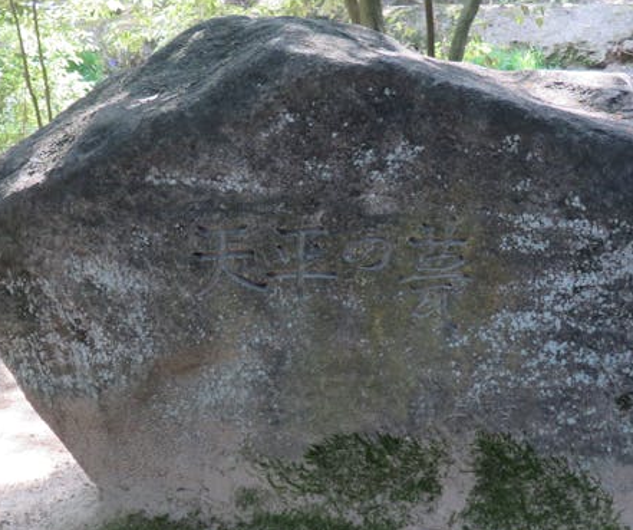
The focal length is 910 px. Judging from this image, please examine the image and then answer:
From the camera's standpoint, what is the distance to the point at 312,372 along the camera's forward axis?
2.55m

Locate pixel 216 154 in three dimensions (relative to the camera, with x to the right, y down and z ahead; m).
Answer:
(-0.26, -0.29, 2.42)

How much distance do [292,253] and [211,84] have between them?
1.66ft

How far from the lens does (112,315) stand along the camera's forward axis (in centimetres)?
256

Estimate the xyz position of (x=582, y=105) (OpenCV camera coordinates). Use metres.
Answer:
(0.77, -0.46, 2.59)

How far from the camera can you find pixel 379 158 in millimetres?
2380

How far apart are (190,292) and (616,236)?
115 centimetres

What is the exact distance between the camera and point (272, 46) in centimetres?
244

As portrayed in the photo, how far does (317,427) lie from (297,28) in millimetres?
1139

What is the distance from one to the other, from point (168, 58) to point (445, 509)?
65.1 inches

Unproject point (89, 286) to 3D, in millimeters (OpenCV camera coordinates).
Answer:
(-624, 59, 2535)

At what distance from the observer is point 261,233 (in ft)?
8.07

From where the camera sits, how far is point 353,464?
262cm

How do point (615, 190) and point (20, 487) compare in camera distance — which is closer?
point (615, 190)

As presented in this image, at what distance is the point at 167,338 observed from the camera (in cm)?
256

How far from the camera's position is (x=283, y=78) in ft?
7.79

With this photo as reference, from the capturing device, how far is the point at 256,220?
2.45 meters

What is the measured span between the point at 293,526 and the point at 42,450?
1.52 m

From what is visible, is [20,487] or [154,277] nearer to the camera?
[154,277]

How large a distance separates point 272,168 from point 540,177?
2.30 feet
